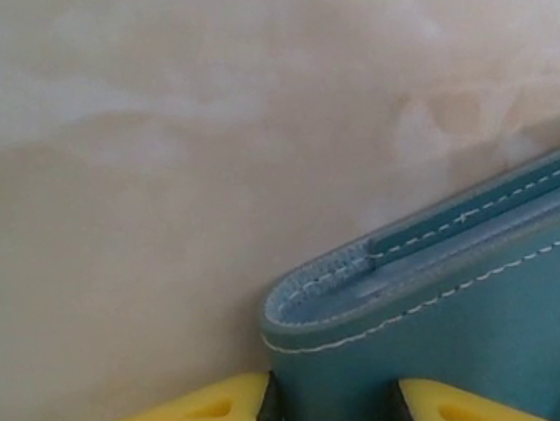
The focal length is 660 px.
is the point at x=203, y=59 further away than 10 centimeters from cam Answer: no
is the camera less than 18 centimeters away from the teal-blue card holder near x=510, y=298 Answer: yes
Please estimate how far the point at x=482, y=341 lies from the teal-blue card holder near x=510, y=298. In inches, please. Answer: It's about 0.3 inches.
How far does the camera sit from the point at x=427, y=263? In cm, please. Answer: 10.0 centimeters.
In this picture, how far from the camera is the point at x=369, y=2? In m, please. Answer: Approximately 0.091 meters.
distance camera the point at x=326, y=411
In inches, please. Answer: It's about 3.6 inches away.
